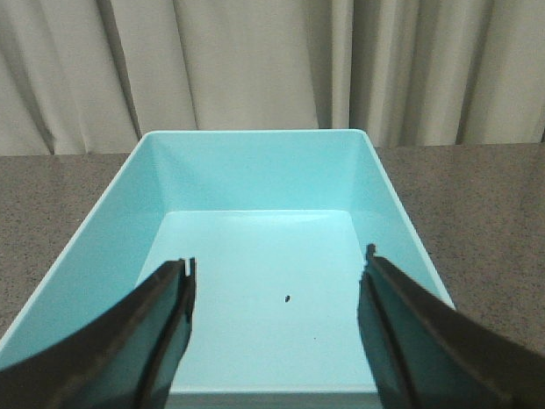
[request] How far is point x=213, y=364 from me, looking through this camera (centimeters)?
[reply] Approximately 33.4 cm
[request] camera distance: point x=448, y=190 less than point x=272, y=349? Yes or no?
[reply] No
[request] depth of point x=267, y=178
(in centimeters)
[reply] Approximately 49.2 cm
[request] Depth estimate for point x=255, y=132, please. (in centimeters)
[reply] Approximately 46.5 cm
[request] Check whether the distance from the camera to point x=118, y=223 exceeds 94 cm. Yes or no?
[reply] No
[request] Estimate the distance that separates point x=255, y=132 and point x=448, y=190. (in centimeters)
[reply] Approximately 27.0 cm
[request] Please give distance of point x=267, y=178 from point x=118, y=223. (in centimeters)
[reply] Approximately 17.9 cm
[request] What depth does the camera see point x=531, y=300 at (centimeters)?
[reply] Approximately 38.9 cm
